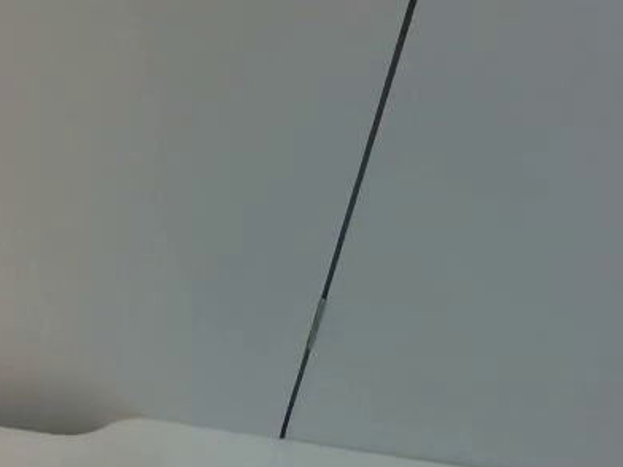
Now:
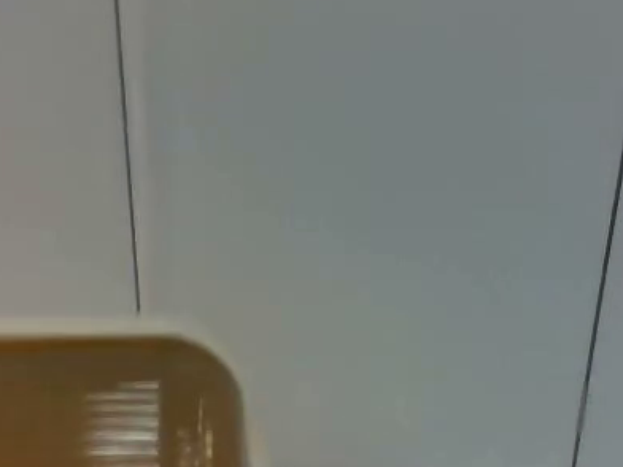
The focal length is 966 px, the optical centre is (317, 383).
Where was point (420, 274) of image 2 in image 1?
[108, 139]
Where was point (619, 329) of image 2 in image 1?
[372, 240]
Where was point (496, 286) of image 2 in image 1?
[217, 169]
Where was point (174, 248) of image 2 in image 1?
out of view
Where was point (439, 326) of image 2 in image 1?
[136, 210]
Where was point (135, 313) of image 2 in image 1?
out of view
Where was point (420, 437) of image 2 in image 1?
[109, 338]
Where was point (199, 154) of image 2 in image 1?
out of view
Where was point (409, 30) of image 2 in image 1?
out of view
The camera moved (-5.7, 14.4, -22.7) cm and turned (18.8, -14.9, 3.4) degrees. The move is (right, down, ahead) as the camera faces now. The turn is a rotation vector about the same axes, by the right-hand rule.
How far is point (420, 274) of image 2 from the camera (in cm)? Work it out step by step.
In image 1: (108, 139)
Lens distortion: small
Corrected for the turn = (108, 139) rotated by (-18.8, 14.9, -3.4) degrees = (362, 469)
Shift in y = 469 - 274 = 195 px
Pixels from centre = 469 - 383 = 86 px
Depth = (focal length · move down - pixels from centre · move ahead) / shift = (966 · 14.4 - 86 · (-22.7)) / 195 = (13910.4 - (-1952.2)) / 195 = 15862.6 / 195 = 81.3 cm
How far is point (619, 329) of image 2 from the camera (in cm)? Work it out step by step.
In image 1: (372, 240)
Lens distortion: small
Corrected for the turn = (372, 240) rotated by (-18.8, 14.9, -3.4) degrees = (638, 551)
Shift in y = 551 - 329 = 222 px
Pixels from centre = 551 - 383 = 168 px
Depth = (focal length · move down - pixels from centre · move ahead) / shift = (966 · 14.4 - 168 · (-22.7)) / 222 = (13910.4 - (-3813.6)) / 222 = 17724 / 222 = 79.8 cm
